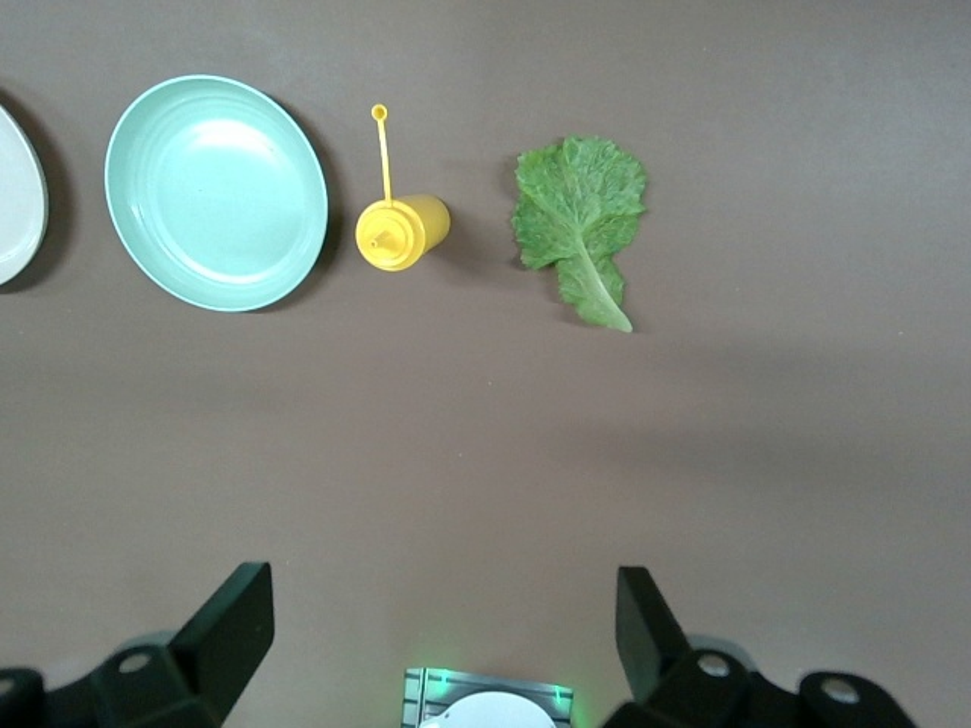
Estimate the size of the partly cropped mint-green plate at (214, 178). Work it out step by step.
Physical size ≈ 19.6 cm
Edges: (216, 78), (216, 308)
Size in the image = 308 − 78 = 230 px
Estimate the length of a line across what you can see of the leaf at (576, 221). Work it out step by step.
Physical size ≈ 13.8 cm
Edges: (568, 301), (586, 139)
Size in the image = √((586 − 568)² + (301 − 139)²) = 163 px
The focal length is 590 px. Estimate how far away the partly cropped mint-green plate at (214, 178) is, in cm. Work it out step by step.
Distance from the camera = focal length × physical size / size in the image = 590 × 19.6 / 230 = 50.3 cm
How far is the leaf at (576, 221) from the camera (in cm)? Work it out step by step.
Distance from the camera = focal length × physical size / size in the image = 590 × 13.8 / 163 = 50.0 cm
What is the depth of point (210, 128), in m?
0.509
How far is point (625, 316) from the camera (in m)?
0.543
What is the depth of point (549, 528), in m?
0.613
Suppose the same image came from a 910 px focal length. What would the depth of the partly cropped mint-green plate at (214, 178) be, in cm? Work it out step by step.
Distance from the camera = focal length × physical size / size in the image = 910 × 19.6 / 230 = 77.5 cm
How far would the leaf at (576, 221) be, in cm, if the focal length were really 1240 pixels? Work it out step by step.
Distance from the camera = focal length × physical size / size in the image = 1240 × 13.8 / 163 = 105.0 cm
